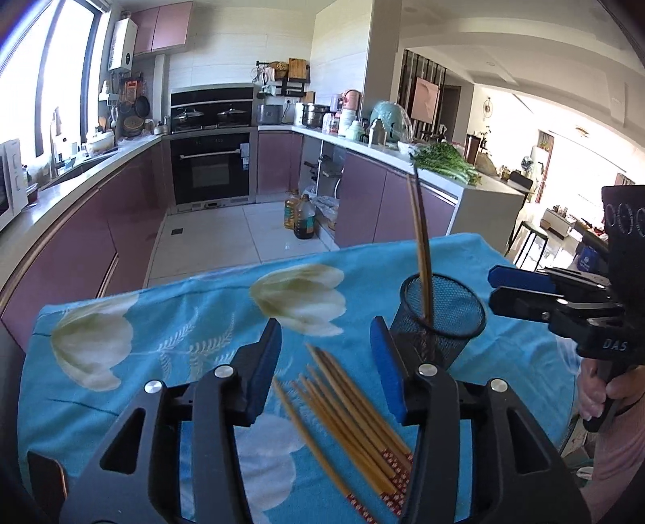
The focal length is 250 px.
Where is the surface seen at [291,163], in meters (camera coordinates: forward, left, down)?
(2.330, 0.332, -0.966)

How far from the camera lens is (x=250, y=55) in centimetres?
191.5

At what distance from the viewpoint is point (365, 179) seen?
125.2 centimetres

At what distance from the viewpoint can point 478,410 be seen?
61 mm

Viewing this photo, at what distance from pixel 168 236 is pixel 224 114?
1.246 metres

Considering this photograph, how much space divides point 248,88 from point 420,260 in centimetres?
272.8

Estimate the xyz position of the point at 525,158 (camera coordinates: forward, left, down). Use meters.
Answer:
(3.982, -4.673, -2.380)

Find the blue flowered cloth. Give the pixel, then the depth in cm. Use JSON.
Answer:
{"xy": [181, 322], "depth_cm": 25.5}

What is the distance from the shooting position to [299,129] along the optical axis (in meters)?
1.938

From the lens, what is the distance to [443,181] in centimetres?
77.3

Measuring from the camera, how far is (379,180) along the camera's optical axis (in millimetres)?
1131

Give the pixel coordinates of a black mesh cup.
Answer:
[443,318]

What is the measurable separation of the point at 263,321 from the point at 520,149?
6267 mm

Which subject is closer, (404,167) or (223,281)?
(223,281)

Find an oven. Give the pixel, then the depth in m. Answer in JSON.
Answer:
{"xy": [212, 169], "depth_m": 2.049}

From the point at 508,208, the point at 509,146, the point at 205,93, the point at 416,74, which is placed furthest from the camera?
the point at 509,146

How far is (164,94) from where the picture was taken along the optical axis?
5.772 feet

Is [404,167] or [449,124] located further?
[449,124]

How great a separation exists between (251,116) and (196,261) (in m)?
1.596

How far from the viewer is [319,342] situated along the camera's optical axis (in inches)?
11.01
